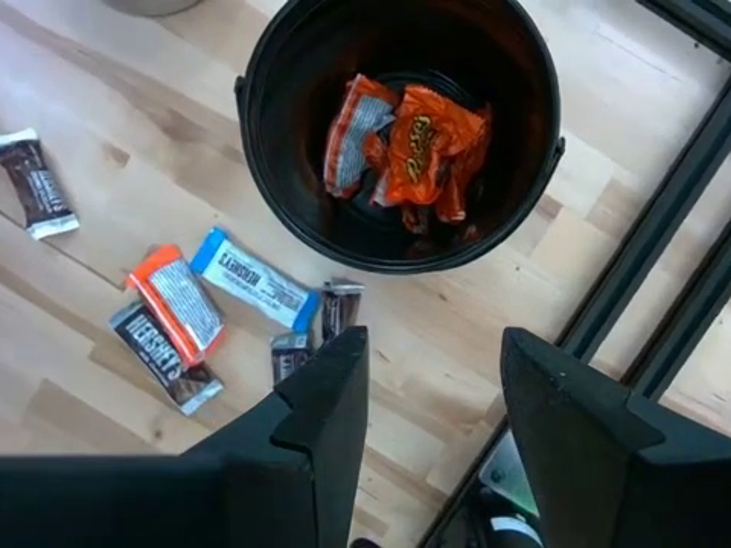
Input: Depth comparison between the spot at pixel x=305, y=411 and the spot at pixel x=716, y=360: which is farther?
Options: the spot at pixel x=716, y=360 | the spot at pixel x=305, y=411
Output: the spot at pixel x=716, y=360
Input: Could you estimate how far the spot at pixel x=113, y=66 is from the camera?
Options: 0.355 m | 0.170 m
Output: 0.355 m
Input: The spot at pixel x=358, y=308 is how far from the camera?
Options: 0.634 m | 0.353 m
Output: 0.353 m
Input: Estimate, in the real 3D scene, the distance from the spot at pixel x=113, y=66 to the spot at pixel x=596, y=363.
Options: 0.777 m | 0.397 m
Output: 0.397 m
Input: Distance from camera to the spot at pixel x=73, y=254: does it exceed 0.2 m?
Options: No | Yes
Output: Yes
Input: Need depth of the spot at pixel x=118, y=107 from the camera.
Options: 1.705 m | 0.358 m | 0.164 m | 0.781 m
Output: 0.358 m
